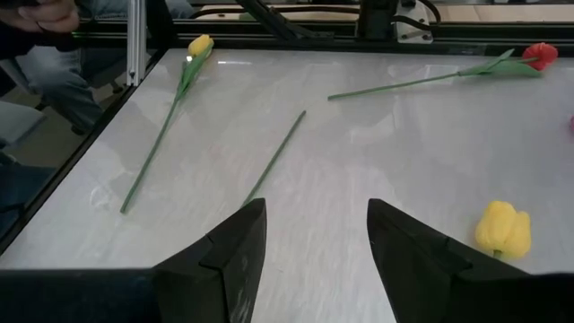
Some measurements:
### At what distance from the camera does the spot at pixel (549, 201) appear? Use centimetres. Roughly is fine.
About 27 cm

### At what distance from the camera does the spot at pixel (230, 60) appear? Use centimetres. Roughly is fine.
About 48 cm

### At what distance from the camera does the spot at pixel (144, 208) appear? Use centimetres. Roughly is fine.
About 30 cm

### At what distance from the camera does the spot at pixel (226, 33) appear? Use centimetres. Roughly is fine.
About 52 cm

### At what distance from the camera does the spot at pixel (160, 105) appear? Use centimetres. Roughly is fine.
About 42 cm

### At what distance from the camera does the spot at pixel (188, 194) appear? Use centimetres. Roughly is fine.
About 31 cm

